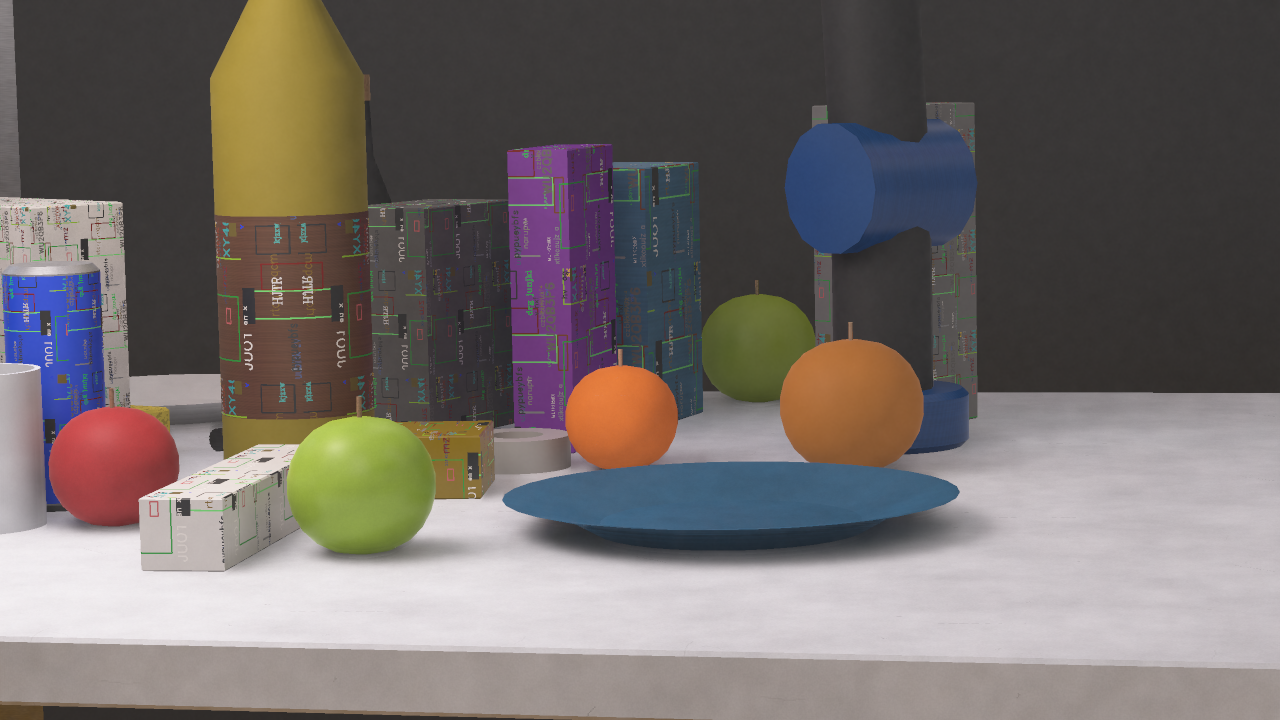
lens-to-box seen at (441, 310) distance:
1.90 m.
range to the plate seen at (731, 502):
1.59 m.
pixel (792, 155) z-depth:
1.82 m.
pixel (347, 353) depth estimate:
1.71 m.
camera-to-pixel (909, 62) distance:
1.79 m.
